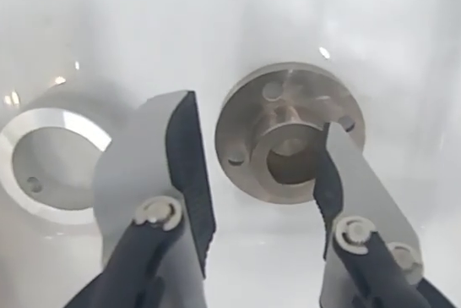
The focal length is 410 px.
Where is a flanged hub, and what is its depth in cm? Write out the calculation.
Location: (283, 101)
Opposite edges: (231, 181), (339, 80)
Apparent span = sqrt((339 - 231)**2 + (181 - 80)**2) = 148 px
True span ~ 5.1 cm
Distance from the camera = focal length * true span / apparent span = 410 * 5.1 / 148 = 14.1 cm
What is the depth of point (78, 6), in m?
0.134
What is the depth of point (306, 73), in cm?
13.8
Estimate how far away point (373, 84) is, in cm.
14.6
